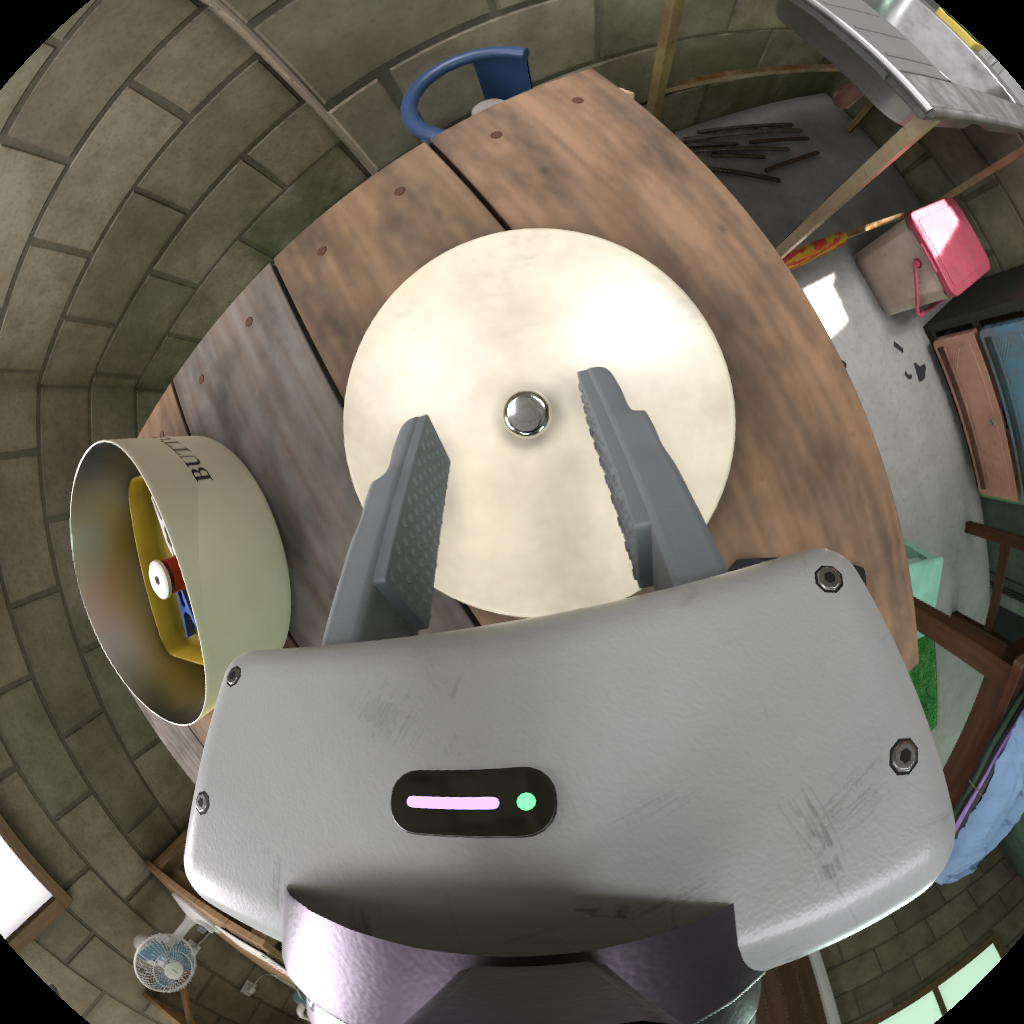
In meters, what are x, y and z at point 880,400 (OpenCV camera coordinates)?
(1.062, -0.321, 0.772)

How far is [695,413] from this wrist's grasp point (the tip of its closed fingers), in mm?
91

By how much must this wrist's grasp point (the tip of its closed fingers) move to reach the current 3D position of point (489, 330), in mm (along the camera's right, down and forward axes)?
(-9, -47, 34)

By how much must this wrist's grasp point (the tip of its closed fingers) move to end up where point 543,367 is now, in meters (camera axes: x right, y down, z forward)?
(0.016, -0.028, 0.033)

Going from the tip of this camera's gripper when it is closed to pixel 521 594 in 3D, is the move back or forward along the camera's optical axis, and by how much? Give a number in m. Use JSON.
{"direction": "forward", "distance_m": 0.054}

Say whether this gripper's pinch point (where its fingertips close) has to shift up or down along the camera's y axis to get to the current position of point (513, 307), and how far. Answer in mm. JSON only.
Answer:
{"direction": "up", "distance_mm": 58}

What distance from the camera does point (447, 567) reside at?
0.199 meters

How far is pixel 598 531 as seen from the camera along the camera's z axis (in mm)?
184

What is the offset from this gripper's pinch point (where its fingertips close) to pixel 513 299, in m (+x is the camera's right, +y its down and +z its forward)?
(0.002, -0.062, 0.031)

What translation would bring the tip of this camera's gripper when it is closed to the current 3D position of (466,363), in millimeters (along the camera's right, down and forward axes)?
(-20, -32, 38)

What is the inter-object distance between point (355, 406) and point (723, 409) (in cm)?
18.3

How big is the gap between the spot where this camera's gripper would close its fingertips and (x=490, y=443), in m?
0.044

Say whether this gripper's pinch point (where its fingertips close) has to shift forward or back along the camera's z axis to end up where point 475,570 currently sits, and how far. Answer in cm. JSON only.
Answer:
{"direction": "forward", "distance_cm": 5.5}

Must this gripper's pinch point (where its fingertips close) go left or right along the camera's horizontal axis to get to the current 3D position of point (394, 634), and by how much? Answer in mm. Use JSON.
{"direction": "left", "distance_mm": 25}

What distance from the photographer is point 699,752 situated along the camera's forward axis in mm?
32

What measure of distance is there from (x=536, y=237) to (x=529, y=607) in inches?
7.32

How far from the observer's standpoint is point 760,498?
185mm

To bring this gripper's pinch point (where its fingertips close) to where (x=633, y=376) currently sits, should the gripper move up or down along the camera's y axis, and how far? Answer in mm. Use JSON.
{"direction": "up", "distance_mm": 23}

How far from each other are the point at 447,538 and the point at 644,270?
6.47 inches

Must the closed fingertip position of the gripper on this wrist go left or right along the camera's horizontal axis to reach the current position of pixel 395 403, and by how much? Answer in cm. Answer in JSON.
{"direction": "left", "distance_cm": 5.7}
